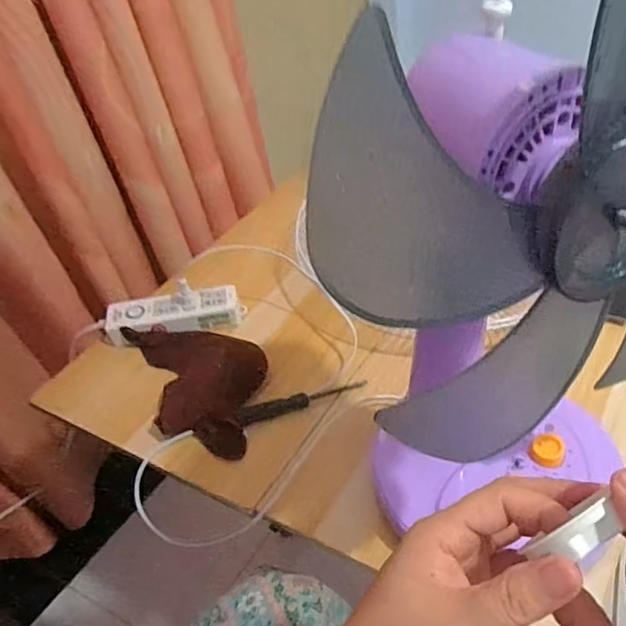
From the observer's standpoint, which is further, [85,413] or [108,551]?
[108,551]

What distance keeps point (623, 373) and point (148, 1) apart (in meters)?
0.89

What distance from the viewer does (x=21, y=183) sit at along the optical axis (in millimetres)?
911

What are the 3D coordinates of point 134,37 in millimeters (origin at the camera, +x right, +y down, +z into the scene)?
(-251, -386, 958)

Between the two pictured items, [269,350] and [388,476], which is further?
[269,350]

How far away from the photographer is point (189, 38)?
103.9 centimetres

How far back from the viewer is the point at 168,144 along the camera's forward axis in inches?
40.99

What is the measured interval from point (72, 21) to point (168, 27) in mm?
154

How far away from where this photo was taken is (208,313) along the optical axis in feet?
2.55

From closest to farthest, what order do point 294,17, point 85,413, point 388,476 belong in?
point 388,476 → point 85,413 → point 294,17

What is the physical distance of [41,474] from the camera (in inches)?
41.43

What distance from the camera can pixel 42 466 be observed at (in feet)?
3.46

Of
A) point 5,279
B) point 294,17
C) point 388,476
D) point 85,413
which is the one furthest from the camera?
point 294,17

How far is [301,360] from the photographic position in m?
0.71

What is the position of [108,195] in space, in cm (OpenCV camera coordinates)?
(-31.5, -16.7, 99.0)

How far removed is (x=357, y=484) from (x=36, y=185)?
66.3 cm

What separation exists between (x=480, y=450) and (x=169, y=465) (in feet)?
1.30

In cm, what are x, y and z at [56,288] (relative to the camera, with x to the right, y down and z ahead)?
(-40.0, -2.0, 97.4)

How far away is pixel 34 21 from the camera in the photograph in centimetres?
86.1

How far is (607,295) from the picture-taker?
0.31 metres

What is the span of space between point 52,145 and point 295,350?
18.62 inches

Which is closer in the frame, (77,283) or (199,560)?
(77,283)

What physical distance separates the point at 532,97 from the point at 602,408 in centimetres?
43.0
